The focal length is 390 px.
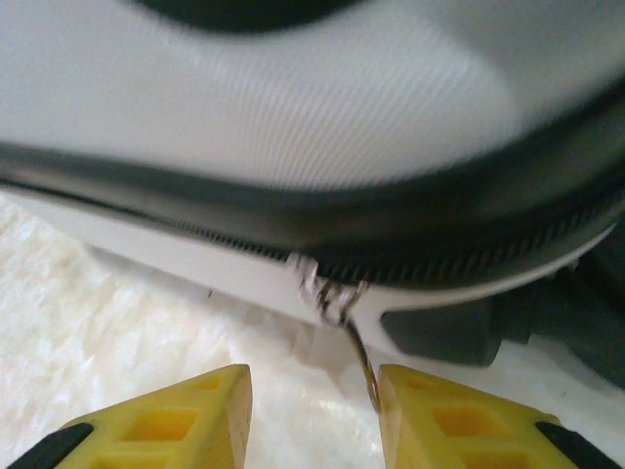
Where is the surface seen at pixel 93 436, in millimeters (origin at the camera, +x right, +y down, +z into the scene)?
(-35, 32, 61)

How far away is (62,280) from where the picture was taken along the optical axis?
0.984 feet

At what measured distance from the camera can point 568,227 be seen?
63 millimetres

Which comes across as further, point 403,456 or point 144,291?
point 144,291

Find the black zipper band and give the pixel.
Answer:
(176, 224)

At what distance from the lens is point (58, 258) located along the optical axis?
0.323m

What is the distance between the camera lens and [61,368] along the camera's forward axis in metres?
0.239

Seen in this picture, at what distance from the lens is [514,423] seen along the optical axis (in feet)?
0.209

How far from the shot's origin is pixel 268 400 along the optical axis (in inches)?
6.75

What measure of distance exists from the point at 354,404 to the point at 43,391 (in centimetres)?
20.0

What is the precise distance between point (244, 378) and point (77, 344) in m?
0.215

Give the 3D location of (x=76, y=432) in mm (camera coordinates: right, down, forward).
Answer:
(-38, 32, 62)

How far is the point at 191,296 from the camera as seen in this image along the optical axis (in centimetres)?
23.1

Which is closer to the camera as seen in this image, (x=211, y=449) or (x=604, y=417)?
(x=211, y=449)

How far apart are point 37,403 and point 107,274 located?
91mm

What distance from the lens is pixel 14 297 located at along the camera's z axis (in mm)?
314

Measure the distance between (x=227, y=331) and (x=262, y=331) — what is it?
0.022 m

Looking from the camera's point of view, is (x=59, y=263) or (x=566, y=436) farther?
(x=59, y=263)
